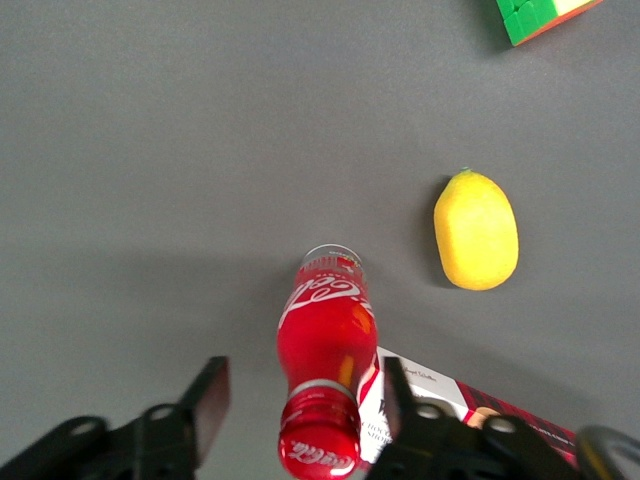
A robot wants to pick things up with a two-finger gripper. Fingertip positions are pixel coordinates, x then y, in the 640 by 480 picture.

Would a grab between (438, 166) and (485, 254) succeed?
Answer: No

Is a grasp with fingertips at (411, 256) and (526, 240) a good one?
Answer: Yes

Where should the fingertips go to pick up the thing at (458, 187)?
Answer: [[412, 237], [521, 227]]

